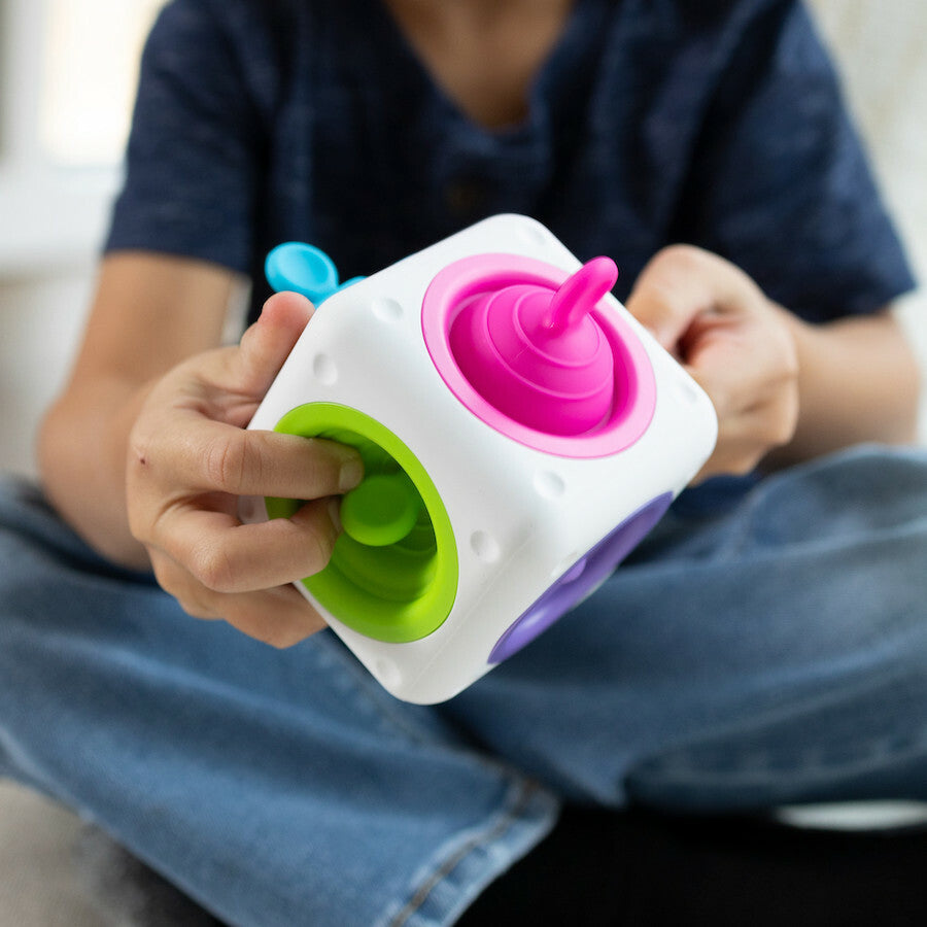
Out of the surface at (80,520) and the toy cube at (481,446), the one further from the camera is the surface at (80,520).
Ranking the surface at (644,795) and the pink recessed circle at (607,319) by depth, the farther comes out as the surface at (644,795).
The distance of the pink recessed circle at (607,319) from the toy cube at (481,446) is about 0.071 m.
Straight-line distance, the surface at (644,795) to the surface at (632,440): 0.231 m.
The depth at the surface at (632,440) is 0.389 m.
In the real scene, the surface at (80,520) and the surface at (496,350) are separated by 0.240 m, point to point.
The camera sees the surface at (496,350) at a depth of 0.386 m.
